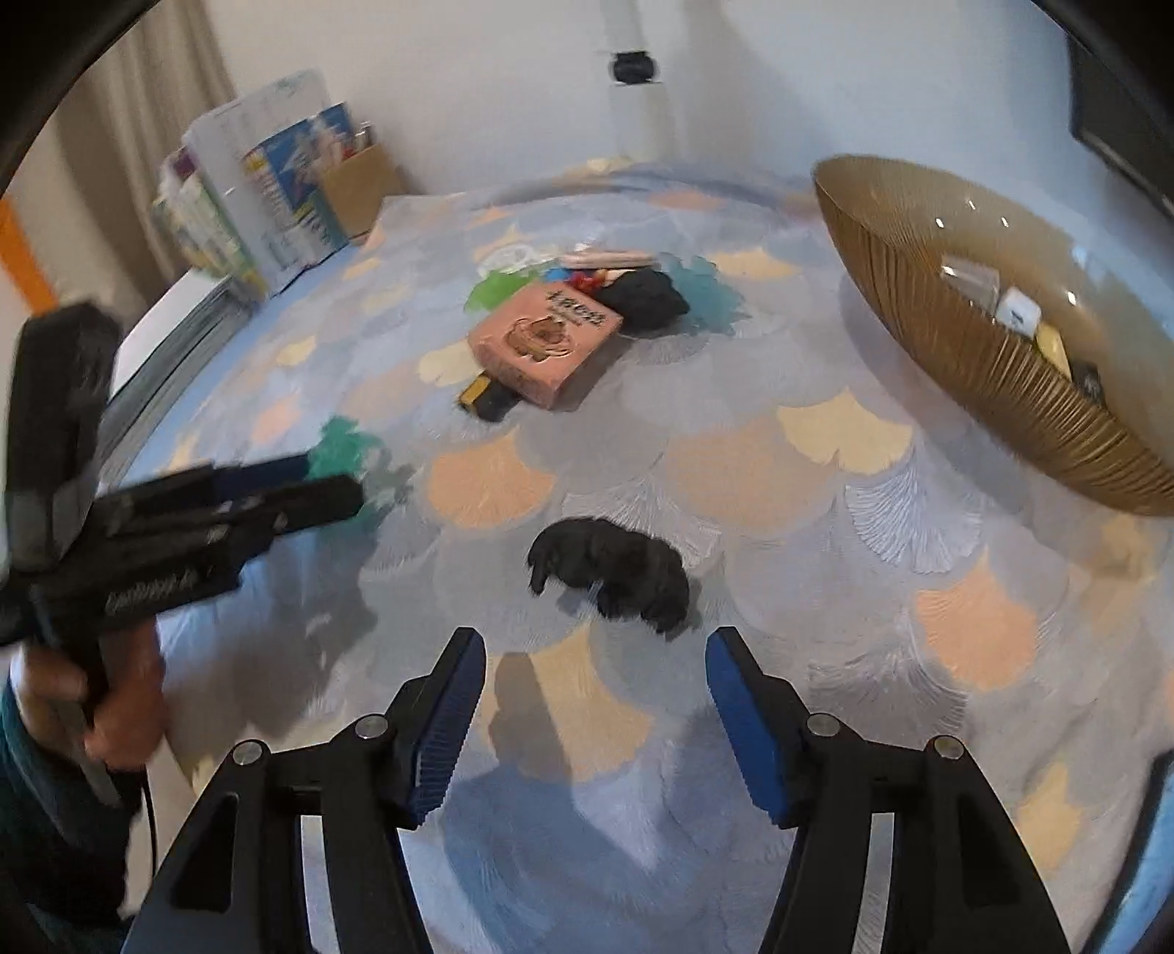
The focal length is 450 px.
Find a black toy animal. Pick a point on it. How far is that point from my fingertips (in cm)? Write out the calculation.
Where the fingertips would meet: at (595, 641), depth ~ 12.9 cm
Black toy animal: at (613, 569), depth ~ 12.2 cm
Ahead = object depth - fingertip depth = 12.2 - 12.9 = -0.7 cm
Right of the fingertips ~ 0.5 cm
Down from the fingertips ~ -2.2 cm
Distance = sqrt(ahead**2 + right**2 + down**2) = sqrt((-0.7)**2 + 0.5**2 + (-2.2)**2) = 2.4 cm
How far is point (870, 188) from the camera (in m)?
0.174
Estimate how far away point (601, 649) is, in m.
0.130
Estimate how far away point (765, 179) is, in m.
0.255
